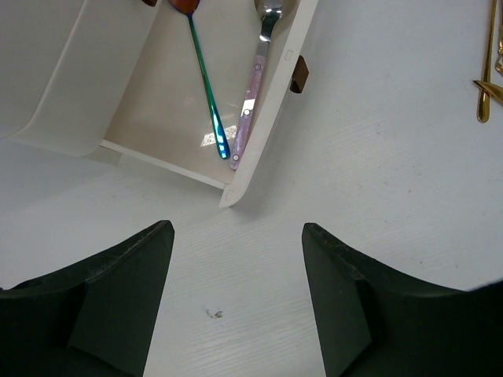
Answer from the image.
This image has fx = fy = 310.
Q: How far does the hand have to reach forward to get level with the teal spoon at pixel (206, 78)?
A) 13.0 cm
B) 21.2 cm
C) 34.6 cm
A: B
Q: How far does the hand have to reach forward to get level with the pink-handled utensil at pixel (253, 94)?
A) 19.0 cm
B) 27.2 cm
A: A
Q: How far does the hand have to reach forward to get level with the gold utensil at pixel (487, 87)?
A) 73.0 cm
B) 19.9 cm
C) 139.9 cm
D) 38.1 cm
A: B
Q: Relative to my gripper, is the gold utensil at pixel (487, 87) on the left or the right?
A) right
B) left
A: A
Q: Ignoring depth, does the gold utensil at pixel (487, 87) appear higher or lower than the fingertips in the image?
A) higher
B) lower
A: A
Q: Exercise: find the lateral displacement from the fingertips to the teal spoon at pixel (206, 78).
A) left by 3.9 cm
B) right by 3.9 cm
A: A
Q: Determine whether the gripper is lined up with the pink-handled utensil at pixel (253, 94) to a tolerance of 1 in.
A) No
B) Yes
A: A
